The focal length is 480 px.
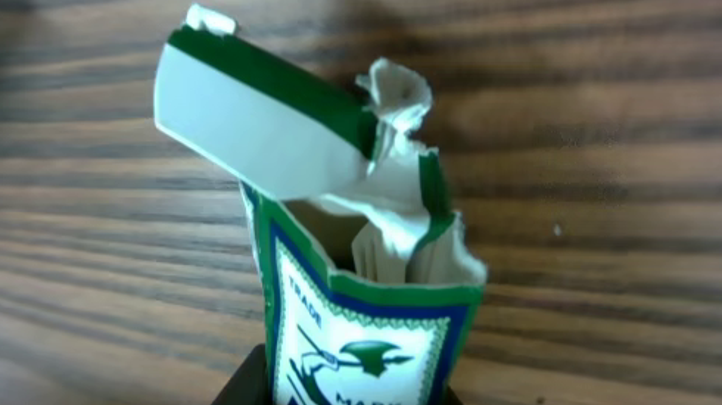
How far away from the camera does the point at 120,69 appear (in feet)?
0.28

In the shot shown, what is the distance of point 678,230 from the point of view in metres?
0.07

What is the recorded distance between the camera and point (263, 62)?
0.06 metres

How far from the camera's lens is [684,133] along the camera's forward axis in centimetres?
6.3

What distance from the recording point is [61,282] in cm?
13.0

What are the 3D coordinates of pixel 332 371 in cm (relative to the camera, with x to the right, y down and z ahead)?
(-0.4, 2.1, 6.0)

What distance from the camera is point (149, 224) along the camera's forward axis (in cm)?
10.5

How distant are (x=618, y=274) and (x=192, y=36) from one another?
0.236 ft

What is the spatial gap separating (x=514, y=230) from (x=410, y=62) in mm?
32

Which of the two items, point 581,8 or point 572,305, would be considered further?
point 572,305

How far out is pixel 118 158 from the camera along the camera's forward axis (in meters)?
0.10

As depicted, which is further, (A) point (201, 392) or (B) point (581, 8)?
(A) point (201, 392)

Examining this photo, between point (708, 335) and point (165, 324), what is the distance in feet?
0.38

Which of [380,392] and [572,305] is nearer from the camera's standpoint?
[380,392]

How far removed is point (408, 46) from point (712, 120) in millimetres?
40

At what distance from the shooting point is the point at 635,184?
0.07m

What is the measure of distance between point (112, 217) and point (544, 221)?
0.09m

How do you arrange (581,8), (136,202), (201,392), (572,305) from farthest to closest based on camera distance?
(201,392)
(136,202)
(572,305)
(581,8)

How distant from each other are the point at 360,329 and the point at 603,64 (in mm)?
45

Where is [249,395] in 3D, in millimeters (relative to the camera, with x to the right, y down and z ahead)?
(-17, 29, 70)

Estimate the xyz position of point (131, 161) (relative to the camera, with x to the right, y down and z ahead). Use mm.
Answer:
(-48, -9, 97)

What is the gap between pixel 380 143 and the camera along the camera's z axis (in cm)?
5.9

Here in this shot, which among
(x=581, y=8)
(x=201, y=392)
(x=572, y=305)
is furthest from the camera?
(x=201, y=392)
